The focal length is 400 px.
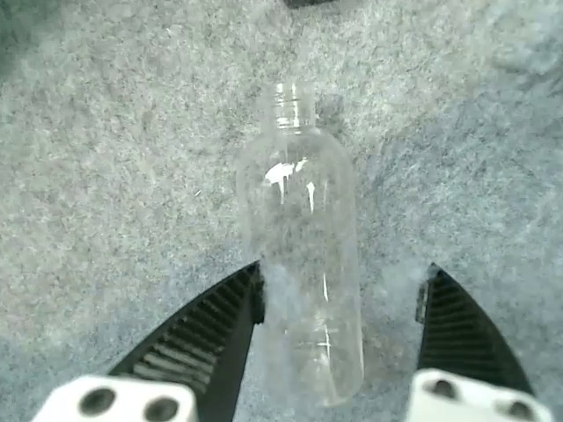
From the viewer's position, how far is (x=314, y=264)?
16.4 centimetres

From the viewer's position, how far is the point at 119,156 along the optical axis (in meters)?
0.177

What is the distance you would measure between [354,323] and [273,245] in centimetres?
5.1

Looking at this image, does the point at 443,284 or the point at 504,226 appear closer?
the point at 443,284

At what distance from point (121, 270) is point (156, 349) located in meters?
0.109

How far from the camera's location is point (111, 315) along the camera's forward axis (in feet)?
0.646

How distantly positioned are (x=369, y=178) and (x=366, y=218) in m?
0.017

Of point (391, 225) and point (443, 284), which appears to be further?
point (391, 225)

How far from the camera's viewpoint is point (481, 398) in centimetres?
7.1

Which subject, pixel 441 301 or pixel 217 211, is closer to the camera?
pixel 441 301

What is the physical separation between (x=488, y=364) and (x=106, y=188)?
0.163 m

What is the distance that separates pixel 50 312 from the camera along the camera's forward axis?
0.203m

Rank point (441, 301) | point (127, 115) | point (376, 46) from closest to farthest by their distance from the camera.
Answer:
point (441, 301)
point (376, 46)
point (127, 115)

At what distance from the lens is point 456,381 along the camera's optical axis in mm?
75

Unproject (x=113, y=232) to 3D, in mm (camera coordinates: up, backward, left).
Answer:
(-11, -186, 78)

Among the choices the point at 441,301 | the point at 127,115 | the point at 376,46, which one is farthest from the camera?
the point at 127,115

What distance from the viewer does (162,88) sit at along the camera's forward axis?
6.55 inches

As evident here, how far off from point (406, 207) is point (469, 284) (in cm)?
4.1

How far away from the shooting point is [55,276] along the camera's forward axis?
19.7 cm

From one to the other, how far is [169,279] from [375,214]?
9.9 cm

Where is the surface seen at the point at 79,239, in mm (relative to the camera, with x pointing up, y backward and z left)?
(-14, -190, 96)

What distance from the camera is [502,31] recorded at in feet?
0.460

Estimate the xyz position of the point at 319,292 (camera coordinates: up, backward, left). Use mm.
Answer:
(-35, -166, -16)
